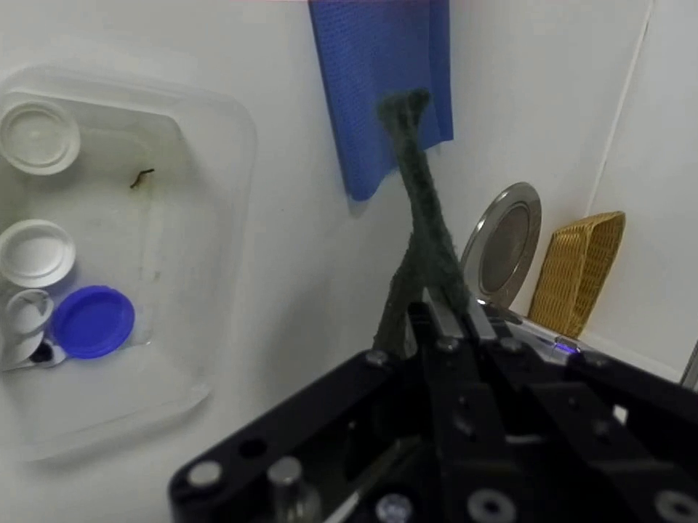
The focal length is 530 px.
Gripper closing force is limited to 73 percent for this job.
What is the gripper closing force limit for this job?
73 percent
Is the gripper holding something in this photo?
Yes, a dark green cloth.
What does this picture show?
A robot gripper holds a dark green cloth over a white surface, with a clear plastic container of lids, a blue cloth, a round metal item and a wicker basket nearby.
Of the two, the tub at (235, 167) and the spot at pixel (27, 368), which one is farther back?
the tub at (235, 167)
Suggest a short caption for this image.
A gripper lifts a dark cloth beside a plastic tub of lids.
